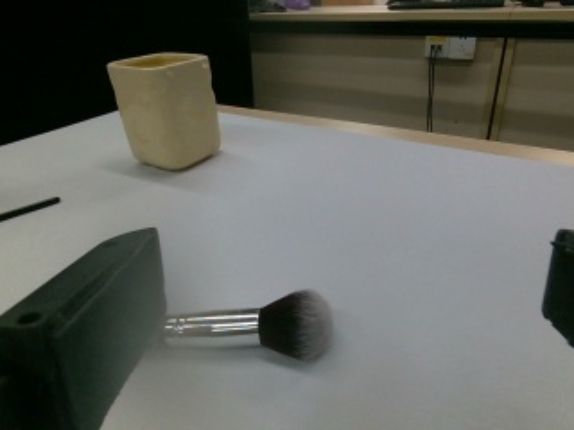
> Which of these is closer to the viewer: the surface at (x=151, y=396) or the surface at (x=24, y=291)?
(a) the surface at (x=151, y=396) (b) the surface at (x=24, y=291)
a
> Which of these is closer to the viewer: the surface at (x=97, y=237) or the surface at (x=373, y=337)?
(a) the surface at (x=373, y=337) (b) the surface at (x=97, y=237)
a
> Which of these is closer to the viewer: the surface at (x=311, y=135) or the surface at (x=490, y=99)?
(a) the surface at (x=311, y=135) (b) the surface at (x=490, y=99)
a
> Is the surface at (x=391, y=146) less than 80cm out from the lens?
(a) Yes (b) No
a
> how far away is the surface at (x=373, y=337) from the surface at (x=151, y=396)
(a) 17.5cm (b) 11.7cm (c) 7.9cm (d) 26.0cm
b
